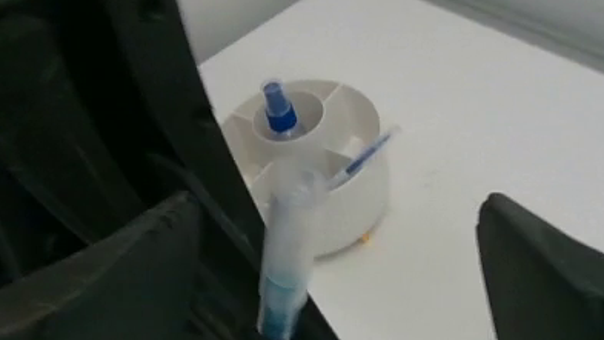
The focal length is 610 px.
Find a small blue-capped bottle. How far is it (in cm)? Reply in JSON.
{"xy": [282, 117], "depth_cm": 47.0}
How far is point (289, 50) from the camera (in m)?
0.752
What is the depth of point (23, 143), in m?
0.130
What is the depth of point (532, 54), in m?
0.678
